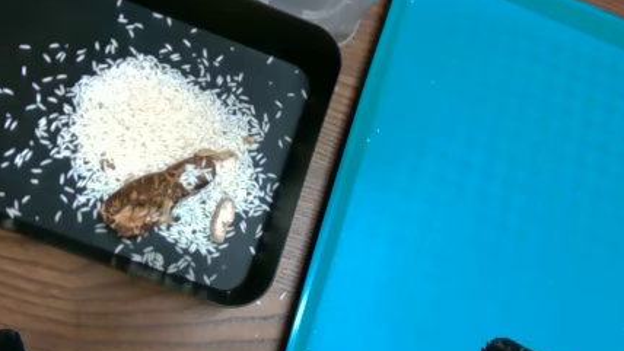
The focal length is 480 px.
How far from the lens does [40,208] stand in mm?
271

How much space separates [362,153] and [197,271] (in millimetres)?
138

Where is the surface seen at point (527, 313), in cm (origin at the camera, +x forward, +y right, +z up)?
(34.1, 14.6, -9.6)

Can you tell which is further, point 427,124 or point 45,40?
point 427,124

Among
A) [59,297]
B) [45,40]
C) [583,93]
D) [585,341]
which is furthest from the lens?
[583,93]

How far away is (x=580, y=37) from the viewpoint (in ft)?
1.367

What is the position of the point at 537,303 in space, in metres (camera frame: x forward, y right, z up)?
(0.345, 0.155, -0.090)

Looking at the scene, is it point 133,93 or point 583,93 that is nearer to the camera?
point 133,93

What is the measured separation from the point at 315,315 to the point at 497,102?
21.4 cm

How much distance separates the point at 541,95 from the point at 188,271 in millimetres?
300

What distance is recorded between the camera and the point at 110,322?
10.59 inches

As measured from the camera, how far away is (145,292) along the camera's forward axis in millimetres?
279

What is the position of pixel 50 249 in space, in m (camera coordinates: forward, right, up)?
(0.269, -0.159, -0.045)

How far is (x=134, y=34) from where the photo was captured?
31.4cm

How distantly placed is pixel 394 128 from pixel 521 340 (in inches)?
6.62

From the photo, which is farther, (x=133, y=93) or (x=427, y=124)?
(x=427, y=124)

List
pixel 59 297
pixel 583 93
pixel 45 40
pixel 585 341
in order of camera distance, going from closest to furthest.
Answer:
pixel 59 297 → pixel 45 40 → pixel 585 341 → pixel 583 93

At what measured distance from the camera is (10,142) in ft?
0.903

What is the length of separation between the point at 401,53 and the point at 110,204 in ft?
0.778

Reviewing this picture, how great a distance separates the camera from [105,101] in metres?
0.297

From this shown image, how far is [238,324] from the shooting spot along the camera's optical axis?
0.289 m

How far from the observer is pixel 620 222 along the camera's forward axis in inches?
14.97

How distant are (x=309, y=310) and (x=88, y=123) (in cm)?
18.5
